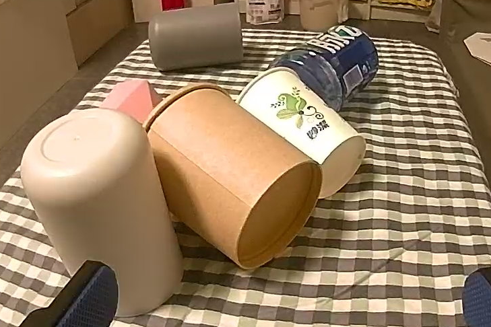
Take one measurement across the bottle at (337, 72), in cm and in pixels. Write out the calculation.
Physical size ≈ 6.1 cm
Opposite edges: (308, 41), (356, 92)
Size in pixels = √((356 − 308)² + (92 − 41)²) = 70 px
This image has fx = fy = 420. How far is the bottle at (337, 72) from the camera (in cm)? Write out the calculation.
Depth = focal length × physical size ÷ size in pixels = 420 × 6.1 ÷ 70 = 36.6 cm
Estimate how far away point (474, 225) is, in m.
0.265
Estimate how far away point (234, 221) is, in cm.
20.0
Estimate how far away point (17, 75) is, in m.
1.220
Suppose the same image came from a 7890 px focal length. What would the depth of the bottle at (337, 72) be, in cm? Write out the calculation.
Depth = focal length × physical size ÷ size in pixels = 7890 × 6.1 ÷ 70 = 687.6 cm
